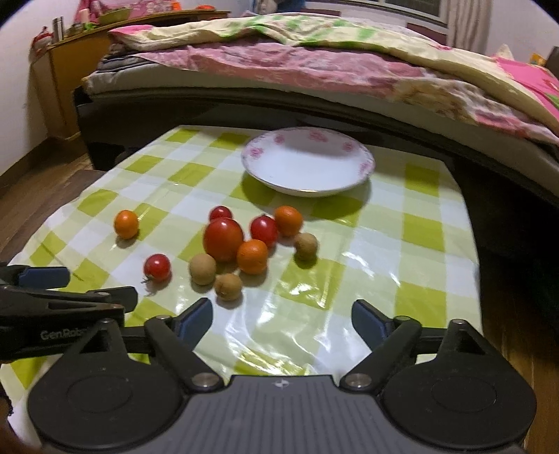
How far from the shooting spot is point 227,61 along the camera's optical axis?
0.377m

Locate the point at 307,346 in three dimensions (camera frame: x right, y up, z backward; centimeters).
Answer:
(2.1, -8.4, -19.9)

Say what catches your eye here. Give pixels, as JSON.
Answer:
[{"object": "wooden cabinet", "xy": [63, 80]}]

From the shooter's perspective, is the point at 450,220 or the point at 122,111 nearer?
the point at 450,220

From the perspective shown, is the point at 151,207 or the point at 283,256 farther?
the point at 151,207

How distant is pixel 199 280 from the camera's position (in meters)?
0.233

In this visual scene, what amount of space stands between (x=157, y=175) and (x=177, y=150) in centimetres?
8.3

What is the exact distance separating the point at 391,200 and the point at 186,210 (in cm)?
26.9

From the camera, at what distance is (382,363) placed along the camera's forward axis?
0.206 ft

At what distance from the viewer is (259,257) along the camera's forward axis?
234mm

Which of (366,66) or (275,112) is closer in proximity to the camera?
(366,66)

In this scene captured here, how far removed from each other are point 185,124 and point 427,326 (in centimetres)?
57.9

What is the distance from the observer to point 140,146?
0.623 m

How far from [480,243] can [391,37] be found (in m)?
0.440

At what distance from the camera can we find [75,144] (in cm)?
93.5

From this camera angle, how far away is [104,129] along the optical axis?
0.642 meters

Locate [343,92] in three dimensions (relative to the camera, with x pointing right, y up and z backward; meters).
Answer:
(0.097, 0.236, -0.354)

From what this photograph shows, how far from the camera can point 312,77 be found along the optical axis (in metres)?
0.334
